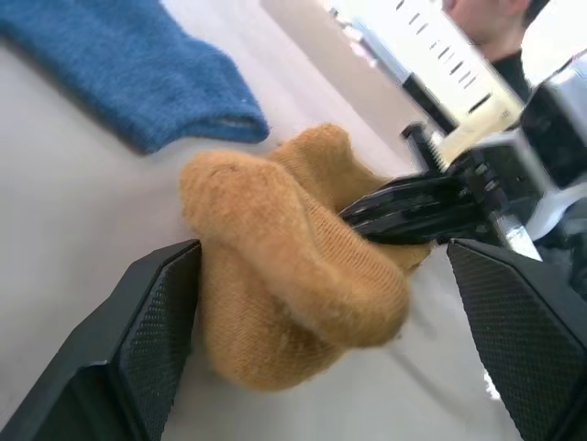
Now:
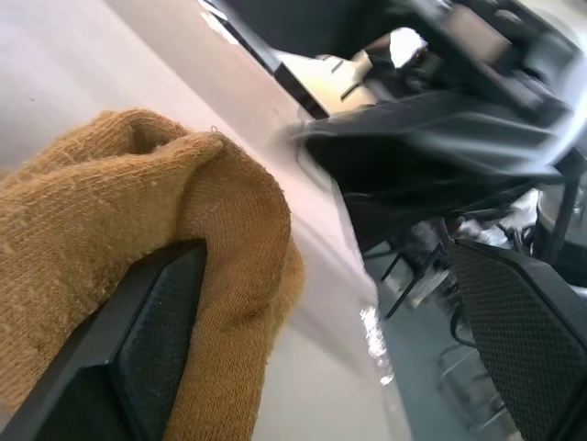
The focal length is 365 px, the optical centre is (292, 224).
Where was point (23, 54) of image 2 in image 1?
[265, 80]
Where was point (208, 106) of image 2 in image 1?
[358, 118]
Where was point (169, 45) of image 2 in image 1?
[331, 73]
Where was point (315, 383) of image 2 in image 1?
[427, 309]
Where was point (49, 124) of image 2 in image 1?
[281, 121]
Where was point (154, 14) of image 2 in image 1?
[321, 49]
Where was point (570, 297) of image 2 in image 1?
on the gripper
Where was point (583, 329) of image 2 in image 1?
on the gripper
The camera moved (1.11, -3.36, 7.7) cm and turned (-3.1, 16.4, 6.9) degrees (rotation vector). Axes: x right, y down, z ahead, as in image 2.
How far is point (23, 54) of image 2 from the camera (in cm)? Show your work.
Same point in image 1: (265, 80)
Lens distortion: small
With the camera's turn undone = (265, 80) rotated by (3.1, -16.4, -6.9) degrees = (132, 56)
Shift in x = 132 − 23 = 109 px
Pixels from centre = 132 − 292 = -160 px
Depth = (focal length × move right − pixels from centre × move ahead) ÷ shift = (365 × 1.11 − (-160) × 7.7) ÷ 109 = (405.15 − (-1232)) ÷ 109 = 1637.15 ÷ 109 = 15.0 cm
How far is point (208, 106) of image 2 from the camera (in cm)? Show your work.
Same point in image 1: (358, 118)
Lens distortion: small
With the camera's turn undone = (358, 118) rotated by (3.1, -16.4, -6.9) degrees = (239, 96)
Shift in x = 239 − 208 = 31 px
Pixels from centre = 239 − 292 = -53 px
Depth = (focal length × move right − pixels from centre × move ahead) ÷ shift = (365 × 1.11 − (-53) × 7.7) ÷ 31 = (405.15 − (-408.1)) ÷ 31 = 813.25 ÷ 31 = 26.2 cm
